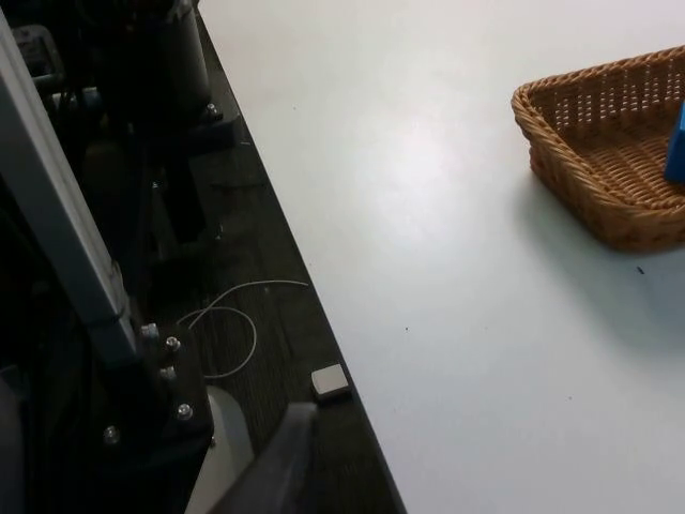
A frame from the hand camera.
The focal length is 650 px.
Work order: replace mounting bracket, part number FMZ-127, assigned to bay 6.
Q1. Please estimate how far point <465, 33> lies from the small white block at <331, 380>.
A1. 75.6 cm

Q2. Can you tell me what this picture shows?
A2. It shows a white tabletop with a woven basket at the right, beside a dark area on the left with metal parts, bolts and a thin cable.

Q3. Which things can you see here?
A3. A white tabletop, a wicker basket, a blue object, a small white block, a thin cable, bolts and a metal bar.

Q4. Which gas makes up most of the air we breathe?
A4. Nitrogen

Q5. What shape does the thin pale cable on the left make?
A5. A curved loop

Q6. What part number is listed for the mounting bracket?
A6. FMZ-127

